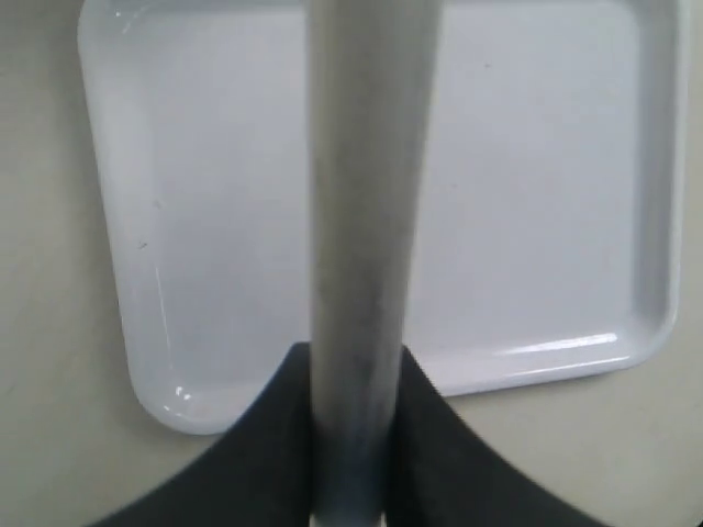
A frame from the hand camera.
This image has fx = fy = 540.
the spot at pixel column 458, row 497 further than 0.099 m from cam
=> No.
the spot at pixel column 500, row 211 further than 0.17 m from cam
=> Yes.
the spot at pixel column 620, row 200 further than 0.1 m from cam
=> Yes.
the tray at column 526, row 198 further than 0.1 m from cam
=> Yes.
